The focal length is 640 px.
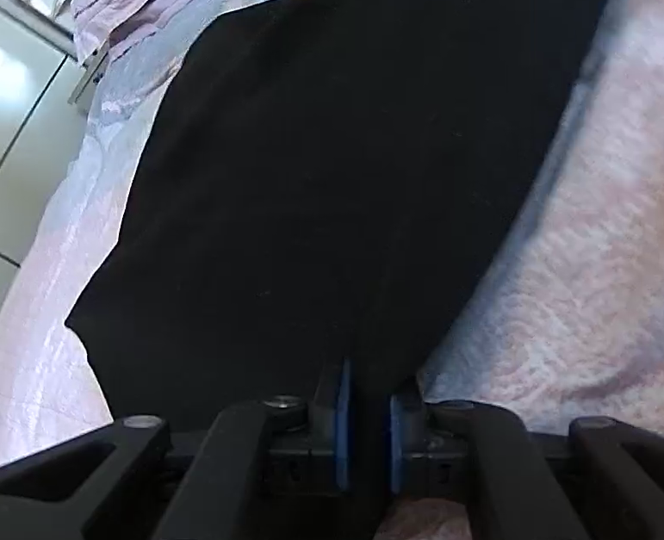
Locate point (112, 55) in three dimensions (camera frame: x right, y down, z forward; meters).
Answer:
(-0.481, -0.456, 1.272)

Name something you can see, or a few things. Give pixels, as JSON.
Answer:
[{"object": "black garment", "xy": [382, 119]}]

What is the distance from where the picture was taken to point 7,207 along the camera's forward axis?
6.105 ft

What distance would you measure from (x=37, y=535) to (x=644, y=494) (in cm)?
7.2

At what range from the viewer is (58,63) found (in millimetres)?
1984

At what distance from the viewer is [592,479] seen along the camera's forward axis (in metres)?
0.080

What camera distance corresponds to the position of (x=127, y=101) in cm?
105.5

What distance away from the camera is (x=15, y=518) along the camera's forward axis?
0.066 m

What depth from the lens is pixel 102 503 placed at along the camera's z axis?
7.2 centimetres

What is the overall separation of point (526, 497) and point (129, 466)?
52 mm

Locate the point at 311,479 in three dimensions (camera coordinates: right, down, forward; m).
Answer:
(-0.004, 0.035, 0.102)

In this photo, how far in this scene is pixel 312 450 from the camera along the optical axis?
10.2 cm

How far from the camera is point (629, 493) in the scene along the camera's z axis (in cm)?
7.0
